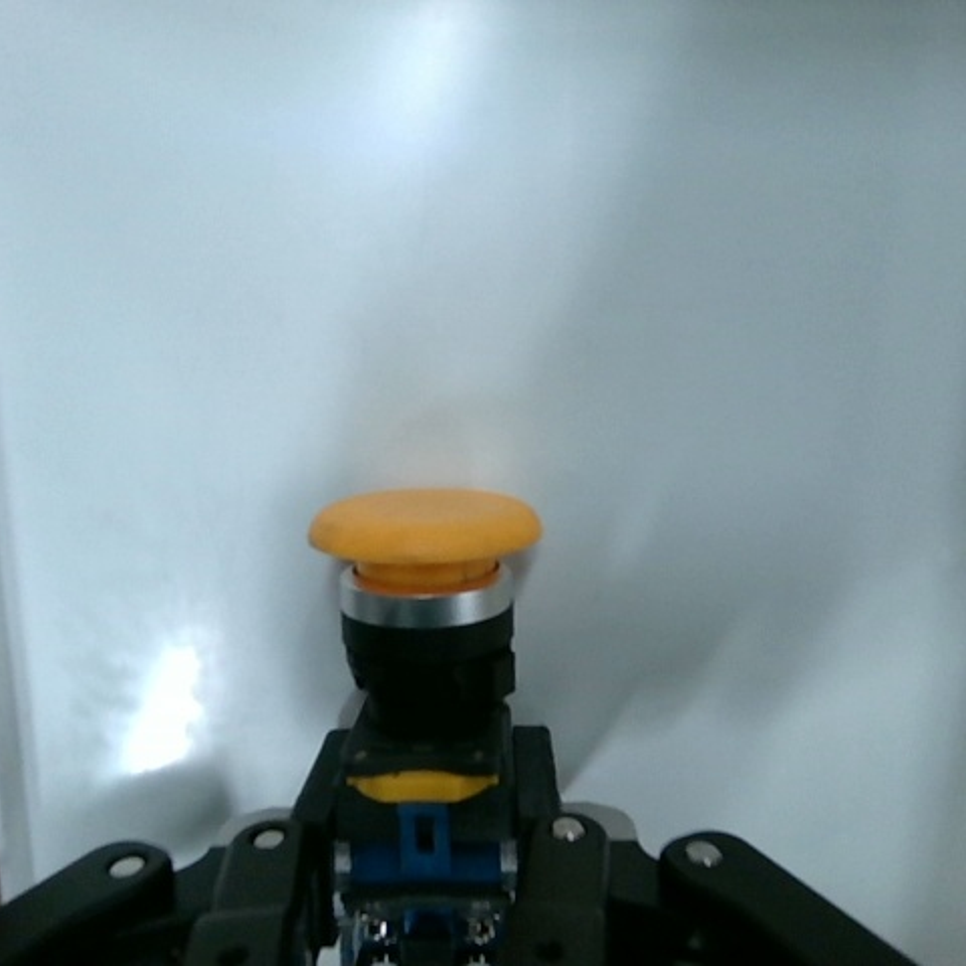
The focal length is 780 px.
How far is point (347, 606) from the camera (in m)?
0.135
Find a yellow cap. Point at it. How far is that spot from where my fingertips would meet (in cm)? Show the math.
Where the fingertips would meet: at (436, 769), depth ≈ 16.4 cm
Yellow cap: at (413, 542), depth ≈ 13.0 cm
Ahead = object depth − fingertip depth = 13.0 − 16.4 = -3.4 cm
Right of the fingertips ≈ -0.2 cm
Down from the fingertips ≈ -5.0 cm
Total distance = √(ahead² + right² + down²) = √((-3.4)² + (-0.2)² + (-5.0)²) = 6.0 cm
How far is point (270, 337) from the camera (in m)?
0.147
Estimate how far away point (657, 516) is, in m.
0.152
